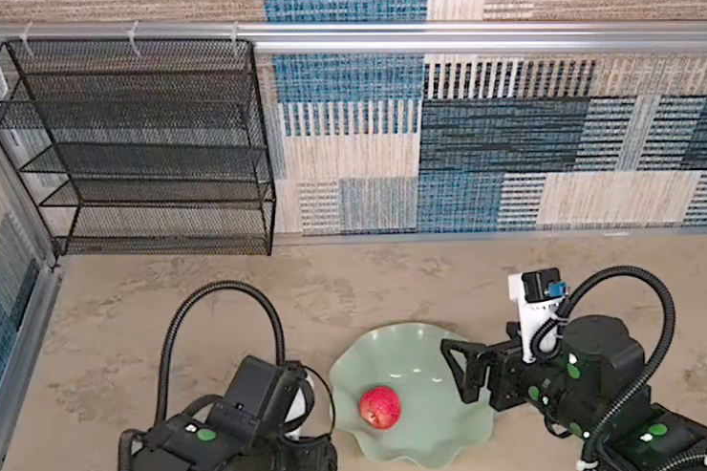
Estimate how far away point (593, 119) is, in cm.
111.2
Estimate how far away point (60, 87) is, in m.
1.042
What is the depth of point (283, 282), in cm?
118.6
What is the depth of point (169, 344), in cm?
72.0
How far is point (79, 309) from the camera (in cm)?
114.9
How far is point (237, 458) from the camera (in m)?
0.614
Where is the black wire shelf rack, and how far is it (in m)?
(127, 147), 1.129 m
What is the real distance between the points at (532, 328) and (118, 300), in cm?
71.1
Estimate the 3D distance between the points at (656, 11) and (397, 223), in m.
0.508
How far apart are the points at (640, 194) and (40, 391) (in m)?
1.002
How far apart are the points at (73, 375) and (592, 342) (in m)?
0.764
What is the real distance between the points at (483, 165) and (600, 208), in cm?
22.9
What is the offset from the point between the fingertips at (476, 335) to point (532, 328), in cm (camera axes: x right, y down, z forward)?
4.1, -1.2, -10.6
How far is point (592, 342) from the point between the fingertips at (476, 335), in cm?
21.1
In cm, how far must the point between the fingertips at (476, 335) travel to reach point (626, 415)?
22.5
